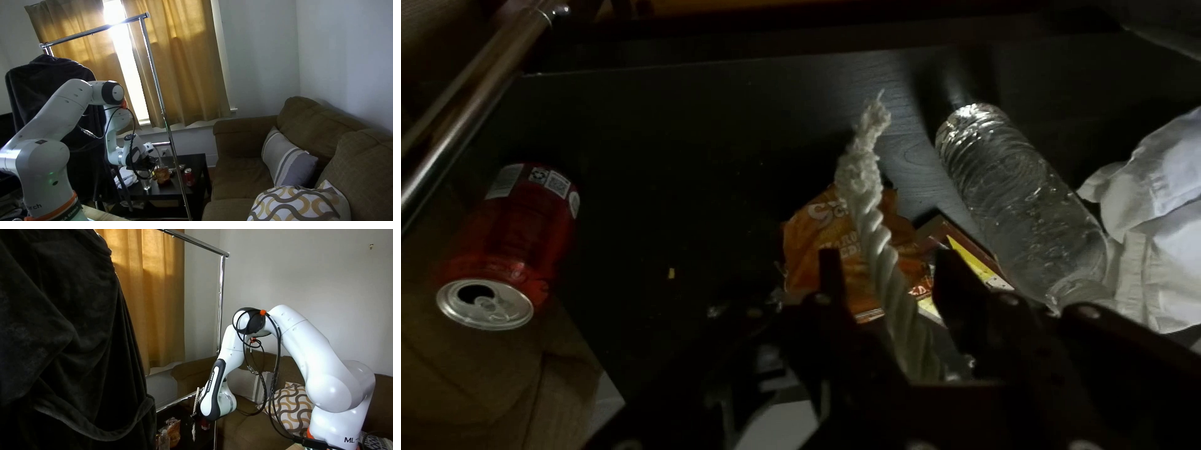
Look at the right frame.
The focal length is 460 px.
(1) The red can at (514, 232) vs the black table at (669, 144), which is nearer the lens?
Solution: The red can is nearer.
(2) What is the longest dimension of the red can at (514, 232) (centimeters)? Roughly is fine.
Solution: 12 centimeters or so.
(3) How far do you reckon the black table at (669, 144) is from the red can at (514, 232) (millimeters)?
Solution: About 128 millimeters.
